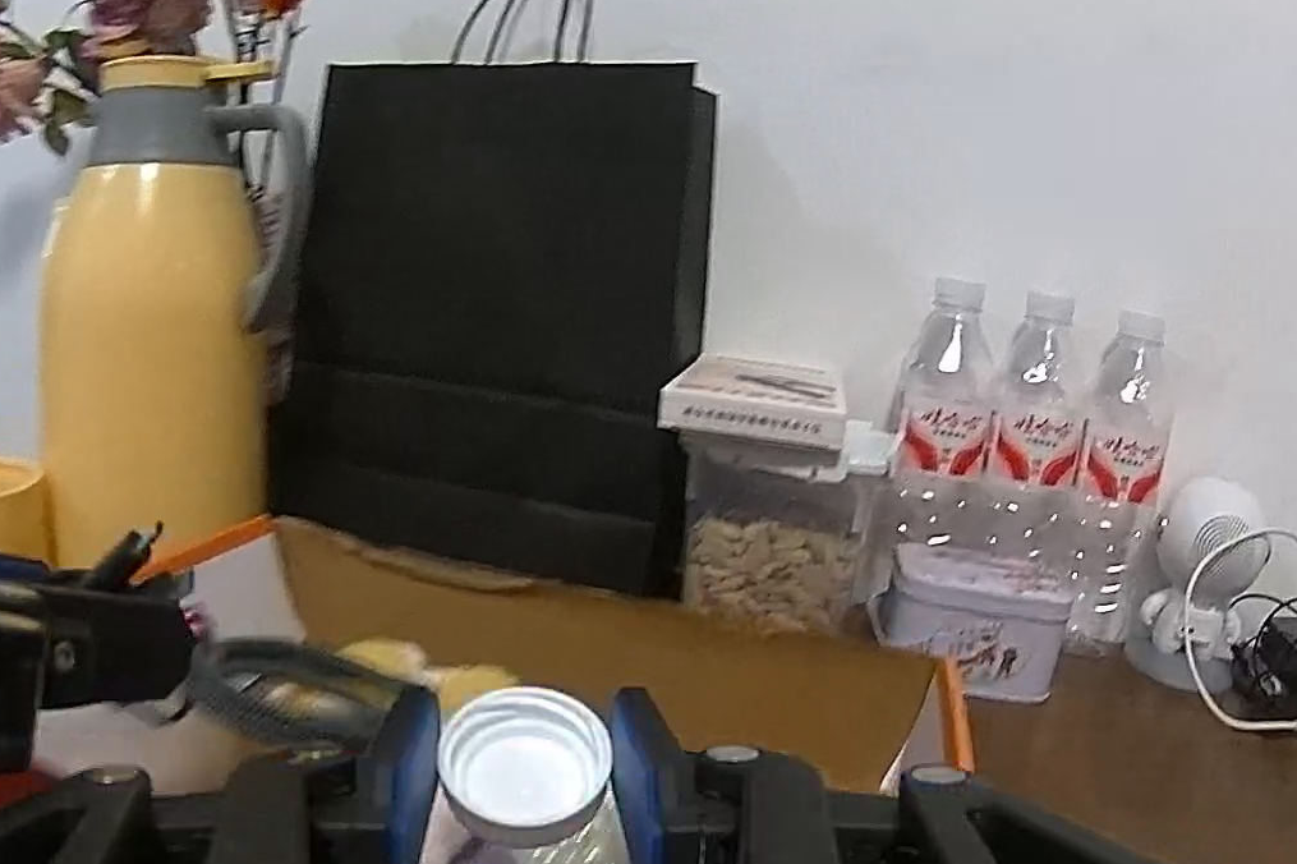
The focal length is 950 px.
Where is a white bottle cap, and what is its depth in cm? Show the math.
Location: (525, 756)
Edges: (525, 686), (525, 848)
Span in the image = 848 - 686 = 162 px
Real span ~ 2.2 cm
Distance = focal length * real span / span in the image = 950 * 2.2 / 162 = 12.9 cm
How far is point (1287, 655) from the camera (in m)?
0.470
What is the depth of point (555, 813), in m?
0.117
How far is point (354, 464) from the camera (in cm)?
61.2
